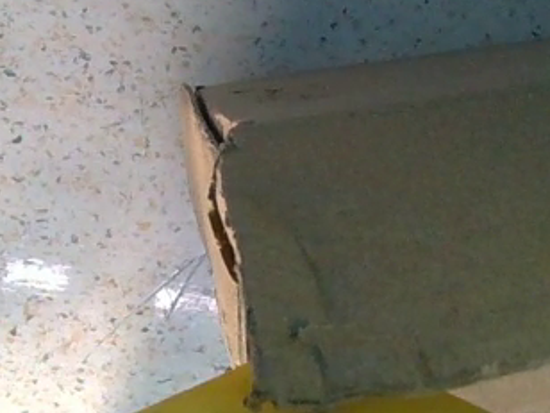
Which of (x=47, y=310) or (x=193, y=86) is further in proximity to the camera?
(x=47, y=310)

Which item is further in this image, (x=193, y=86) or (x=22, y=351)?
(x=22, y=351)

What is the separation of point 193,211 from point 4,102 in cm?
8.3

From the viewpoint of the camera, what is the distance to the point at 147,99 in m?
0.269

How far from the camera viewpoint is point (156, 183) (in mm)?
282

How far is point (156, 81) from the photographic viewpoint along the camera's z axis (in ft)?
0.874

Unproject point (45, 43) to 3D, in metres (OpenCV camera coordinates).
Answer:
(-0.085, -0.061, 0.257)

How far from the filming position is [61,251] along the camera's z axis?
28.8 centimetres

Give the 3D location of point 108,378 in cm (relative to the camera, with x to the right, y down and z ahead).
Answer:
(-7.1, 7.3, 31.1)

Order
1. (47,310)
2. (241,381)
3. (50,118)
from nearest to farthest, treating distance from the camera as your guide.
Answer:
(241,381) → (50,118) → (47,310)

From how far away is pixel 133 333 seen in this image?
30.5cm

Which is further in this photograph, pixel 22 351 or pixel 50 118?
pixel 22 351

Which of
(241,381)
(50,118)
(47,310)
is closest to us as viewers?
(241,381)

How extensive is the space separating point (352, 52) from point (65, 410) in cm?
19.6

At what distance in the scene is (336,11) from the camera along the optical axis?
264 mm

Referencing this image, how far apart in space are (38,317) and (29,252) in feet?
0.095

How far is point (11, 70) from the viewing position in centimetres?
25.9

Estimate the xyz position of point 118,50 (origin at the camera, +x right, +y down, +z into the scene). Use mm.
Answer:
(-59, -59, 261)

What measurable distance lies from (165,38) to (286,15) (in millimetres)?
47

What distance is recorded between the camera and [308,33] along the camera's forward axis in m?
0.266

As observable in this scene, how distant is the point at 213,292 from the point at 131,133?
0.077 metres

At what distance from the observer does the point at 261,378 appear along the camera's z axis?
3.01 inches
